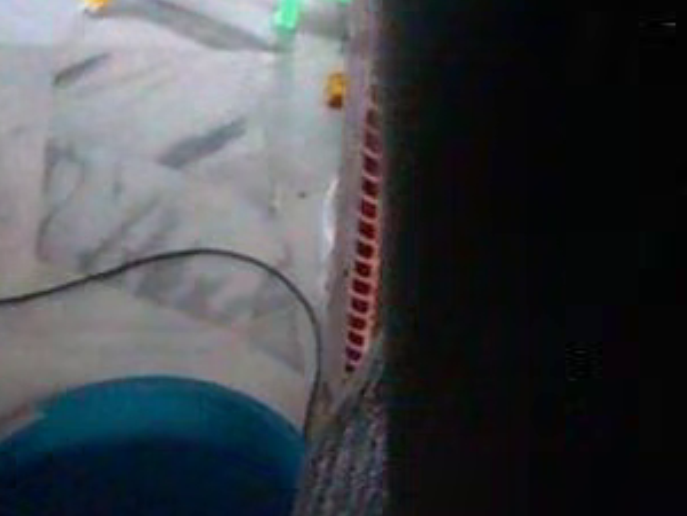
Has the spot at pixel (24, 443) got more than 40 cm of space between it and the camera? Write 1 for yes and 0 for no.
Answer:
1
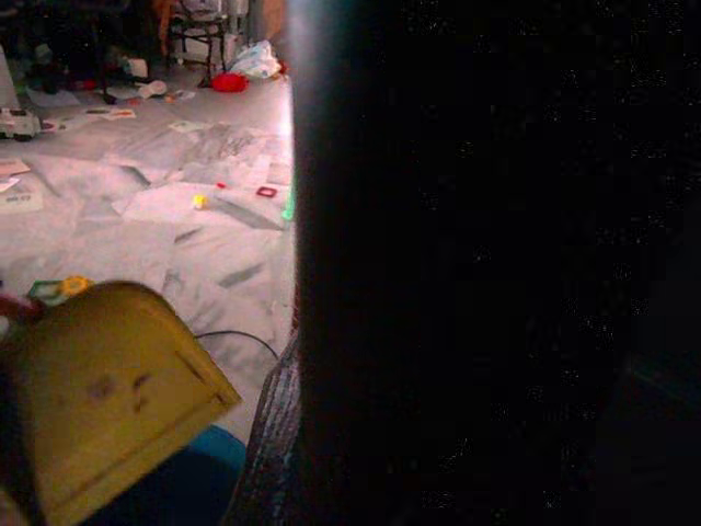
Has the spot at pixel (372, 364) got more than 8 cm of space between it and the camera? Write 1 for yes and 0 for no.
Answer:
0
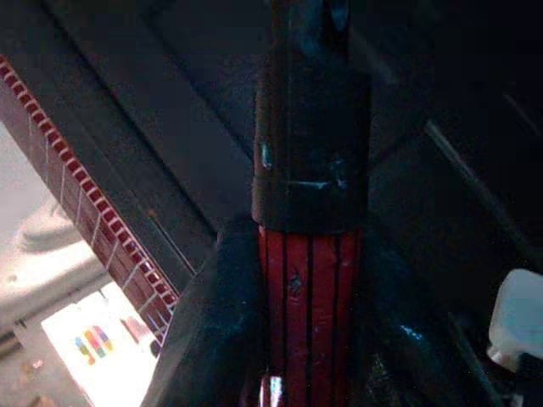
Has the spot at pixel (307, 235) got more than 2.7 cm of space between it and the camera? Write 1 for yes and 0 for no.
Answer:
1
